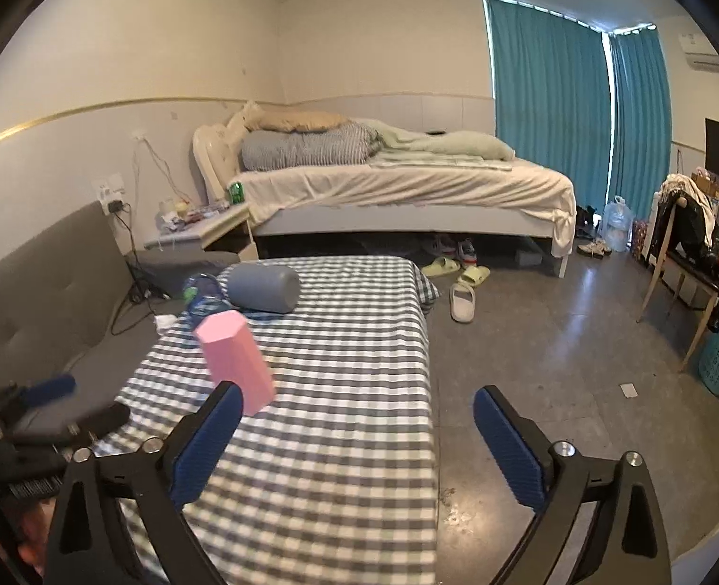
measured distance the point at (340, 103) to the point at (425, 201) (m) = 1.81
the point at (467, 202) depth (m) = 1.35
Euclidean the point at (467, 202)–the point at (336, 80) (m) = 2.04
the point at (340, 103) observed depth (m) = 2.42
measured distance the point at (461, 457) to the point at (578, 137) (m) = 3.37
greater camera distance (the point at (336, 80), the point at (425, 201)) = point at (336, 80)
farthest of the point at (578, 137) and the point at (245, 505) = point at (578, 137)
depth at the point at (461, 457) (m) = 0.68
